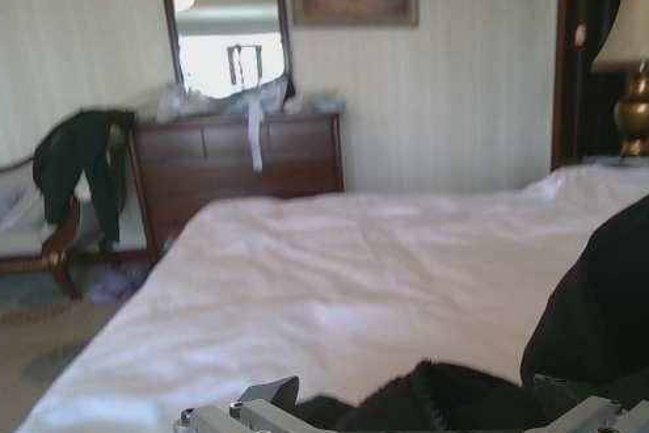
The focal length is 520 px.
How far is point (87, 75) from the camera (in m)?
3.053
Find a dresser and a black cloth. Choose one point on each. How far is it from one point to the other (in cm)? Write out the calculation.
Dresser: at (192, 163), depth ≈ 287.5 cm
Black cloth: at (71, 150), depth ≈ 244.1 cm
Difference across the image ≈ 41.2 cm
Depth difference = 287.5 - 244.1 = 43.4 cm
Total distance = √(difference across the image² + depth difference²) = √(41.2² + 43.4²) = 59.8 cm
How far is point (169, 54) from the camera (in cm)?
310.0
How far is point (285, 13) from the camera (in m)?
3.136
